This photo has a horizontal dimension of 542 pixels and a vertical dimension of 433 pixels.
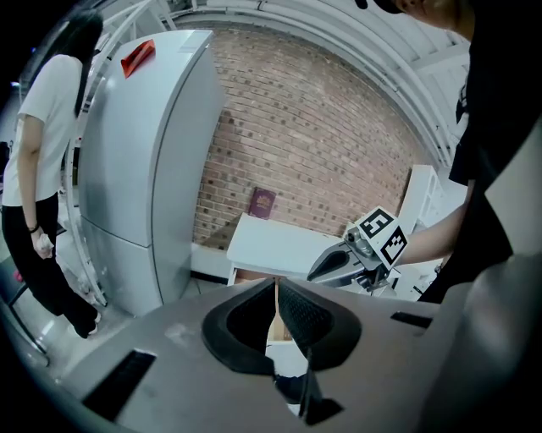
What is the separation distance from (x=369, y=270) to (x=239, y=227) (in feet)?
2.035

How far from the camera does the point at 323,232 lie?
1149mm

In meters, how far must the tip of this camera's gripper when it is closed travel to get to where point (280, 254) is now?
0.466

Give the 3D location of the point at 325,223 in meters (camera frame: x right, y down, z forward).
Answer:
(0.479, 0.064, 1.125)

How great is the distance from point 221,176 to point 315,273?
883mm

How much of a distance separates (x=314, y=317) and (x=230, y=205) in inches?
37.69

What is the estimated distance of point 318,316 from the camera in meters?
0.057

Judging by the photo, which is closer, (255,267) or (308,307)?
(308,307)

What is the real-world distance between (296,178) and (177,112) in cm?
83.3

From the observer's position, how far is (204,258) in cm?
100.6

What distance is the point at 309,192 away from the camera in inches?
39.82

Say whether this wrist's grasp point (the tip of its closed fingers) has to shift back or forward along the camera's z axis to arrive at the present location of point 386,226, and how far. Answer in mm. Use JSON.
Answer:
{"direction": "forward", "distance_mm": 56}

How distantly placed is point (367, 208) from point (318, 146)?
82.4 centimetres

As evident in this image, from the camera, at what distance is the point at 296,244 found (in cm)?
72.8

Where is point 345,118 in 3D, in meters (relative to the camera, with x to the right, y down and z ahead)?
(0.631, -0.856, 0.866)

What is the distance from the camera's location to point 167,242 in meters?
0.517

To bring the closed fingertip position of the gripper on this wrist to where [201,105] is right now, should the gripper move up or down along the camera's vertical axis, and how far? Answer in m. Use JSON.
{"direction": "up", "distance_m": 0.570}

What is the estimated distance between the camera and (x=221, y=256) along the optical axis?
1035 millimetres

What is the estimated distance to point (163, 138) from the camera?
0.991ft

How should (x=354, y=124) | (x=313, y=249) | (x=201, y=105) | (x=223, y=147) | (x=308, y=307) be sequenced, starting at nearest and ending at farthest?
(x=308, y=307) < (x=201, y=105) < (x=313, y=249) < (x=223, y=147) < (x=354, y=124)

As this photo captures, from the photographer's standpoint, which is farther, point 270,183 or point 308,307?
point 270,183

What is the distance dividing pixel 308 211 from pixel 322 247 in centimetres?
35.9

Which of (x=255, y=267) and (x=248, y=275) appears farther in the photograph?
(x=248, y=275)

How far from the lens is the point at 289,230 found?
924 mm

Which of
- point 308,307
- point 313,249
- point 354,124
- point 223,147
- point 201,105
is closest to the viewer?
point 308,307

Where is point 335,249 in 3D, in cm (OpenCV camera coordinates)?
(12.9, 6.8, 24.5)

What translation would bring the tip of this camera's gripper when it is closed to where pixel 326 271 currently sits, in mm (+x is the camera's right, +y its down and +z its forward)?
(91, 48, 108)
